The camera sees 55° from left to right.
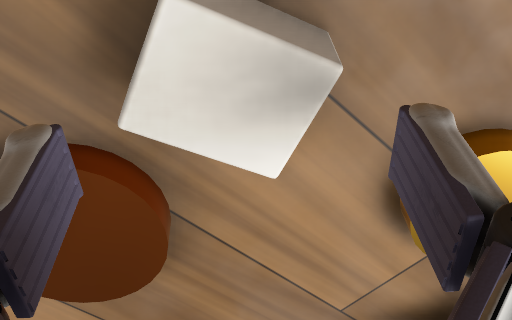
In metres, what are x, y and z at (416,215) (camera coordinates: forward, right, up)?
(0.125, 0.041, -0.014)

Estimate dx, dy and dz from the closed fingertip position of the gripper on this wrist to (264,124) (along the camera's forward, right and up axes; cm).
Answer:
(2.8, 0.9, 1.0)

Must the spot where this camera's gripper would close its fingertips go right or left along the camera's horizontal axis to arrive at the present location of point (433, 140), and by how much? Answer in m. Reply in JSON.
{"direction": "right", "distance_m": 0.049}

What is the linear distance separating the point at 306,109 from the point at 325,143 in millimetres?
49

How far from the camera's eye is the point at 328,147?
20.9 cm

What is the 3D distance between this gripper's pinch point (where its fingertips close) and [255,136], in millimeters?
32

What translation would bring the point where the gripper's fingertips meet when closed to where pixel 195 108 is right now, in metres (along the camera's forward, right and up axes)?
(0.023, -0.014, 0.015)

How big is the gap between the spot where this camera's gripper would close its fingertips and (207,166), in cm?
7.7

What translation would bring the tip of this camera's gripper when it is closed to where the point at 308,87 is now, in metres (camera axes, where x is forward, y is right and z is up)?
(0.020, 0.023, 0.022)

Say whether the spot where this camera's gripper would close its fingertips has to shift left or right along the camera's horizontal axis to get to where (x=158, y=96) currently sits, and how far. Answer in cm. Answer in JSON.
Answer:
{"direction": "left", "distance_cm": 2.5}

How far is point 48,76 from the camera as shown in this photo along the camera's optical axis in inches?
7.17

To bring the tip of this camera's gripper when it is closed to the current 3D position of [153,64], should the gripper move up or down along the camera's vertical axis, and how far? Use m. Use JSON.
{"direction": "up", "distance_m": 0.028}

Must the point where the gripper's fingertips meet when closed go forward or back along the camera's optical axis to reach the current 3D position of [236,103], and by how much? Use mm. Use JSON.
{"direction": "forward", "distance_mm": 23}

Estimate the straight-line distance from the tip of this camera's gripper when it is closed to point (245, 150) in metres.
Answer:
0.03

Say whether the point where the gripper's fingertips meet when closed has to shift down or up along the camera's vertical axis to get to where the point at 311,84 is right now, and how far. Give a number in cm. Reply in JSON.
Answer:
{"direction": "up", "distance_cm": 2.3}

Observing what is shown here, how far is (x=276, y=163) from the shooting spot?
17.5 centimetres

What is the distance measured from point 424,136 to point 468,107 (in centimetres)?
9.4

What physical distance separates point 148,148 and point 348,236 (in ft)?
0.35

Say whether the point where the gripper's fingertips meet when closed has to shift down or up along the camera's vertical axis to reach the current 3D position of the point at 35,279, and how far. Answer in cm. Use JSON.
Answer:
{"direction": "down", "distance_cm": 2.9}

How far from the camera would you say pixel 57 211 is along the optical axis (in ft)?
0.41
